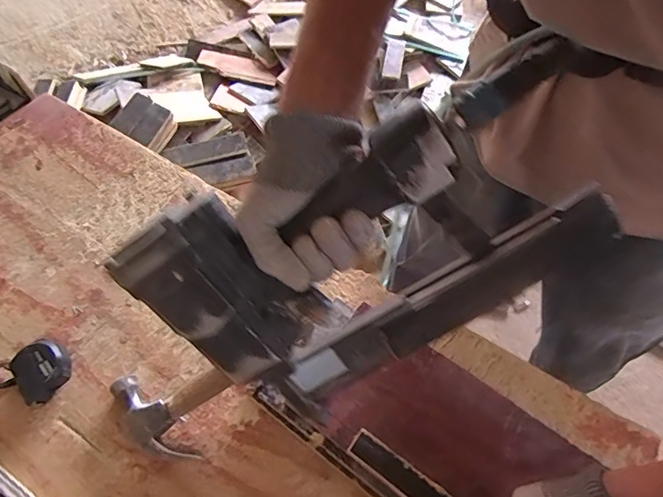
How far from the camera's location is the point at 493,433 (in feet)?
1.651

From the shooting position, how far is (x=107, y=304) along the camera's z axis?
0.612m

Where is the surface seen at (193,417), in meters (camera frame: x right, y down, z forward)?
(-0.162, 0.198, 0.543)

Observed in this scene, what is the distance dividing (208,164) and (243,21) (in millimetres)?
866

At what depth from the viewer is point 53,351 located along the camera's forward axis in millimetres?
553

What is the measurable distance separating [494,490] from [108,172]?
0.680 metres

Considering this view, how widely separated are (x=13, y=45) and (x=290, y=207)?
209.3 centimetres

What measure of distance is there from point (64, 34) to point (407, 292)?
206.7 centimetres

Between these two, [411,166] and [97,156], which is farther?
[97,156]

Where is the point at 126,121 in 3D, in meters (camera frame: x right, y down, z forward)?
(-0.567, -0.352, 1.273)

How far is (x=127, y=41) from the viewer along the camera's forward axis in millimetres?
1856

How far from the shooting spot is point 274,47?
1.757 metres

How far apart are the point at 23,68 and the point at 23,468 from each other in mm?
1735

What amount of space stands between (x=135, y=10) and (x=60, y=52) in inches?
14.99

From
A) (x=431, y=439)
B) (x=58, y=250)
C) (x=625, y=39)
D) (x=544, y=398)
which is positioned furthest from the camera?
(x=58, y=250)

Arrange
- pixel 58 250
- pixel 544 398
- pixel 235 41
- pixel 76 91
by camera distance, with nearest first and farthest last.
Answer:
pixel 544 398 → pixel 58 250 → pixel 76 91 → pixel 235 41

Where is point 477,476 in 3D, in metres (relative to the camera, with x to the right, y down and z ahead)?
(0.146, 0.229, 0.476)

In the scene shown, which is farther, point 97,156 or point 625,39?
point 97,156

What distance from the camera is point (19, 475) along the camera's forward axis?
503 mm

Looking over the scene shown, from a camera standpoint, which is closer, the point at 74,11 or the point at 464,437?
the point at 464,437

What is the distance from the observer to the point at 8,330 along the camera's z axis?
587 millimetres

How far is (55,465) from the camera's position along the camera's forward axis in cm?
51.2

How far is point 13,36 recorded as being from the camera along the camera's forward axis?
6.051ft
